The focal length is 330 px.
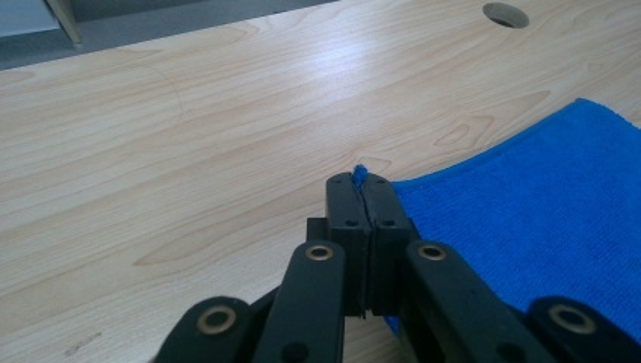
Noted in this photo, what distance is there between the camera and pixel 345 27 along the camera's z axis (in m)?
0.298

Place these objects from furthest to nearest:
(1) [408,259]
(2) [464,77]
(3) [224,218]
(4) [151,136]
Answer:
1. (2) [464,77]
2. (4) [151,136]
3. (3) [224,218]
4. (1) [408,259]

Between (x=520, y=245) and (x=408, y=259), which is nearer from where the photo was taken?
(x=408, y=259)

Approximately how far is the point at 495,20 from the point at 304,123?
25.4 centimetres

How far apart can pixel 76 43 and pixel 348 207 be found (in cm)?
139.6

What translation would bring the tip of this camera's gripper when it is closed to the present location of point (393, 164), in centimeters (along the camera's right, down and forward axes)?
(3.8, -1.8, 10.2)

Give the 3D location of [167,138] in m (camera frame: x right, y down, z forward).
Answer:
(-0.097, -0.027, 0.208)

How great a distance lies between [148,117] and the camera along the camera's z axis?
0.216 m

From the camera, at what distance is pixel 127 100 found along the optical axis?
223 mm

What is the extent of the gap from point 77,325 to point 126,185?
2.95 inches

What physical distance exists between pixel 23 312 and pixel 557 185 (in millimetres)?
302

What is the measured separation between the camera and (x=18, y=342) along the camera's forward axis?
0.139m

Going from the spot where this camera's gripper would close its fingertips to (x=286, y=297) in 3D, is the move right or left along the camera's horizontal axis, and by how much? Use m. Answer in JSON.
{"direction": "left", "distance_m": 0.017}

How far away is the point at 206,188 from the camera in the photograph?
0.190 m

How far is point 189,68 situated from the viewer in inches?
9.73

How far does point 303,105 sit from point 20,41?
1.286 meters

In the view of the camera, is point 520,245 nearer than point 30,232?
No

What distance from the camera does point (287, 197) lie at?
0.192 meters

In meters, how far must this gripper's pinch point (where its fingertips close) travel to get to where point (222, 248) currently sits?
0.089

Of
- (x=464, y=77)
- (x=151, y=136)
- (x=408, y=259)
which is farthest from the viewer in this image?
(x=464, y=77)

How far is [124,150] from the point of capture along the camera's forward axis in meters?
0.200

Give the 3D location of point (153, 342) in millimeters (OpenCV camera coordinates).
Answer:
(-73, 72, 144)

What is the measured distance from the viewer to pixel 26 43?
1.042 m

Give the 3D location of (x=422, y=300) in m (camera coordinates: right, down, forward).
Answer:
(0.020, 0.024, 0.065)

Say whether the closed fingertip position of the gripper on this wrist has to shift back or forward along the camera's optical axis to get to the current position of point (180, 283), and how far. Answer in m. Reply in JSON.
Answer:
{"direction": "forward", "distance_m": 0.047}

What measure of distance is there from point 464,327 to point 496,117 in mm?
239

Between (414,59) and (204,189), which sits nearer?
(204,189)
